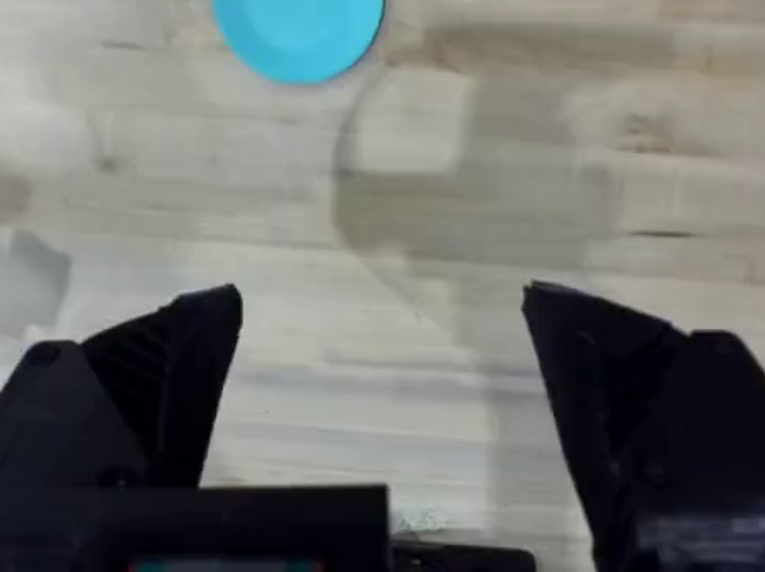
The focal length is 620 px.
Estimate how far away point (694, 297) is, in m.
0.461
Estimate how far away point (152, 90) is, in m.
0.435
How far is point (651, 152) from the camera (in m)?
0.438
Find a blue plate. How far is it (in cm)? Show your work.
Pixel: (298, 12)
Endpoints: (218, 24), (379, 24)
Size in the image = 379 - 218 = 161 px
True size ≈ 10.9 cm
Distance from the camera = focal length · true size / size in the image = 620 · 10.9 / 161 = 42.0 cm
